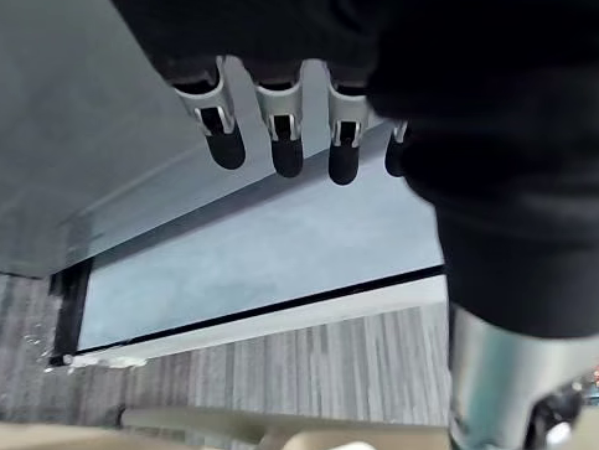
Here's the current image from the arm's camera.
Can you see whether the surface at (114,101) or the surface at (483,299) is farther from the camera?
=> The surface at (114,101)
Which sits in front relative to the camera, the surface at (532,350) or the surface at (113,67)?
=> The surface at (532,350)
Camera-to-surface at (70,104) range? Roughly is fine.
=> About 24 centimetres
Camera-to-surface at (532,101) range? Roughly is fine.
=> About 4 centimetres
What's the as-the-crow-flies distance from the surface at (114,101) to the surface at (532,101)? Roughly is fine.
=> About 24 centimetres
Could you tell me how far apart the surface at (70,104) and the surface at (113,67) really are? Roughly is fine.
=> About 5 centimetres
